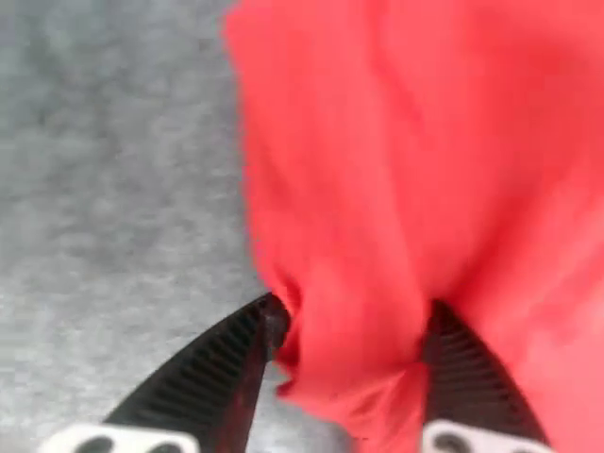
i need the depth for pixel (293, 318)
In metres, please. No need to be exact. ~0.11 meters
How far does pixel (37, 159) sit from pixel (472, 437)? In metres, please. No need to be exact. ~0.10 meters
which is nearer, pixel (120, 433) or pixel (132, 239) pixel (120, 433)
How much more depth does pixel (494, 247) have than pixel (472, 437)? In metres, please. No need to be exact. ~0.03 meters
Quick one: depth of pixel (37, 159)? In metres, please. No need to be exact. ~0.09 meters
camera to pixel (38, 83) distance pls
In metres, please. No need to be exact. ~0.08 meters
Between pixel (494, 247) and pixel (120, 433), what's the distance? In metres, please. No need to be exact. ~0.09 meters
